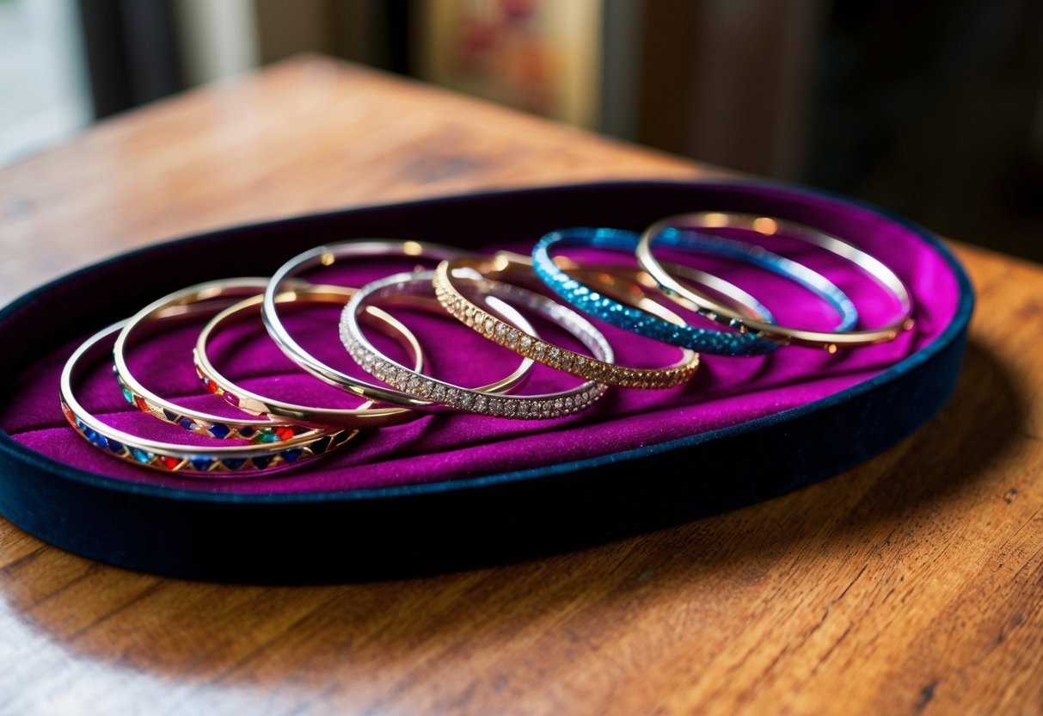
Checking: how far is the enamel bangle at (177,451) from my camera right now? (Unit: cm)
31.4 centimetres
Between the rose gold bangle at (532,342) and the blue glitter bangle at (660,324), how far is it? (Unit: cm)
3.2 centimetres
Who is nearer to the camera, point (514,562) or point (143,287)?
point (514,562)
How far off is the blue glitter bangle at (660,324) from whoever took this picture? (Unit: cm)
35.5 centimetres
Compute the depth of the rose gold bangle at (532,342) in camera coordinates. (Unit: cm)
33.9 centimetres
Quick check: how far is point (143,287) from the enamel bangle at (177,451)? (Unit: cm)
8.4 centimetres
